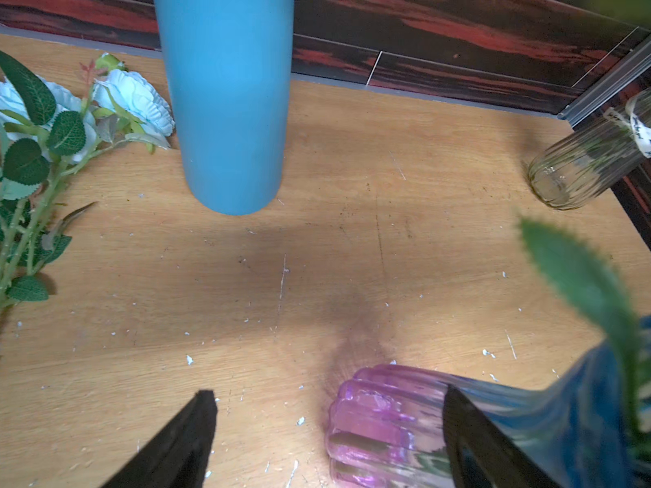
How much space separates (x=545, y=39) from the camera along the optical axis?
1.486 feet

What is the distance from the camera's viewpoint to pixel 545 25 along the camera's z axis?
0.431 m

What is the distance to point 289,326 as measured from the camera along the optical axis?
0.260 metres

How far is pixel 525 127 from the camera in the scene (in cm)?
52.9

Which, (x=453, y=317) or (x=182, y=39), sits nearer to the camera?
(x=182, y=39)

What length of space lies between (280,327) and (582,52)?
667 millimetres

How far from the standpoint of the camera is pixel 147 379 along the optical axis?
21.3 cm

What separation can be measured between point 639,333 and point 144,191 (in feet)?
1.130

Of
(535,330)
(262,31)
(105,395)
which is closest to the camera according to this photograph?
(262,31)

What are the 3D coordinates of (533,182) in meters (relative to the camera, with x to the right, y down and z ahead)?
(0.336, -0.093, 0.447)

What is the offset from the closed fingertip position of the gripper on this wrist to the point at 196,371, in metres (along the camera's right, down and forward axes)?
(-0.106, 0.048, 0.130)

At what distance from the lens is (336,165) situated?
35.8 cm

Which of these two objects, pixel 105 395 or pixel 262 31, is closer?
pixel 262 31

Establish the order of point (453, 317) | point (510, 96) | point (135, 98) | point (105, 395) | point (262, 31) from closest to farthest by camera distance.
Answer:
point (262, 31) < point (105, 395) < point (135, 98) < point (453, 317) < point (510, 96)

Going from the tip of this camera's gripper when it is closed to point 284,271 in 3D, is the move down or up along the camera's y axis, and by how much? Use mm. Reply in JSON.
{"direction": "up", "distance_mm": 25}

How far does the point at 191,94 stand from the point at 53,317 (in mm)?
196

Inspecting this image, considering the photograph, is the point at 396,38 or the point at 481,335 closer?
the point at 481,335

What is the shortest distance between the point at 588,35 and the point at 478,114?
0.194m

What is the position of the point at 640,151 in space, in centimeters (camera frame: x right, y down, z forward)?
(39.8, -11.0, 35.1)

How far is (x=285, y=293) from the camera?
27.2 cm

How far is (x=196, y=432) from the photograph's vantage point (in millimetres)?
80

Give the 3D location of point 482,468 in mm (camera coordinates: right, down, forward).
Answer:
(41, 54, 70)

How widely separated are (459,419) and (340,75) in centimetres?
46.5

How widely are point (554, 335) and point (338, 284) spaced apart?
0.949 ft

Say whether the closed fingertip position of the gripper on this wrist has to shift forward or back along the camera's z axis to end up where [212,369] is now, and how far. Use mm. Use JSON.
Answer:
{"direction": "forward", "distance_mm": 134}

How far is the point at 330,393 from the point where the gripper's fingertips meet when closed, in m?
0.170

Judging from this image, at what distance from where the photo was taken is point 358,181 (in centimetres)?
35.8
